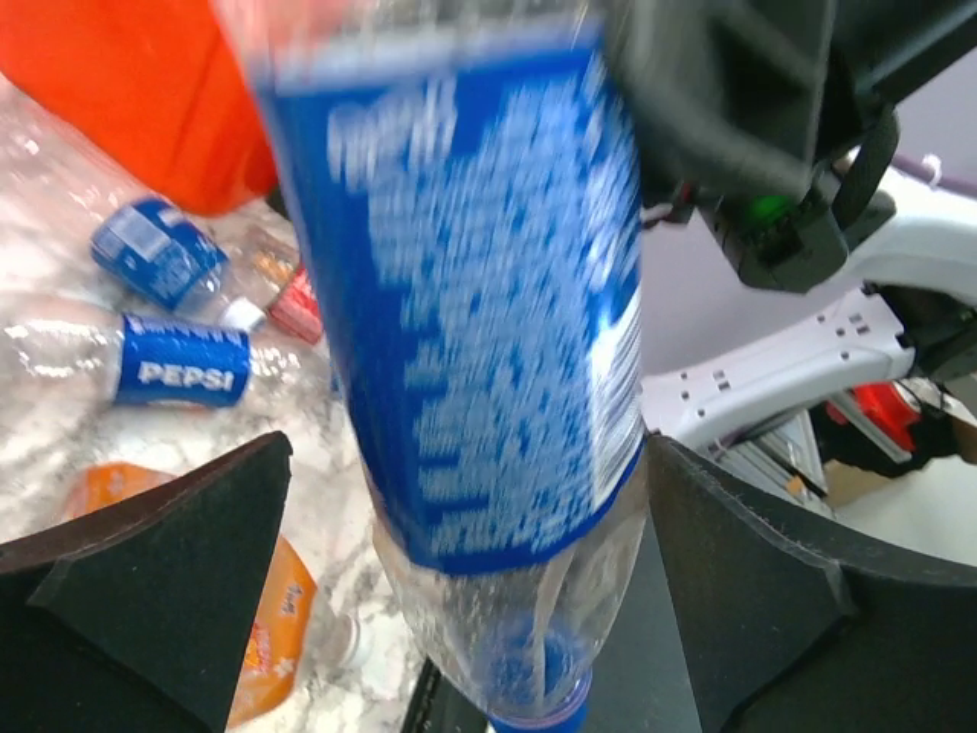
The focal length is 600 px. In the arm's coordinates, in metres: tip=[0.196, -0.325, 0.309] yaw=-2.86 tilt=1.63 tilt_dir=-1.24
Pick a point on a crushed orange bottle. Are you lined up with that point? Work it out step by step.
Crushed orange bottle: at (266, 680)
Going straight down, the gripper lands at: (184, 718)
Offset right in the picture ≈ 0.026 m
Offset up in the picture ≈ 0.012 m
Picture right, in the arm's axes = (cos(yaw), sin(yaw)) = (cos(-2.86), sin(-2.86)) = (-0.961, -0.278)
Picture up, in the arm's axes = (-sin(yaw), cos(yaw)) = (0.278, -0.961)
Move = offset right × picture right + offset up × picture up = 0.026 × (-0.961, -0.278) + 0.012 × (0.278, -0.961) = (-0.022, -0.019) m
Target = tip + move = (0.196, -0.325) + (-0.022, -0.019) = (0.174, -0.344) m
Distance to move = √((-0.022)² + (-0.019)²) = 0.029 m
Lined up (within 0.02 m)? 0.029 ≥ 0.02, so no
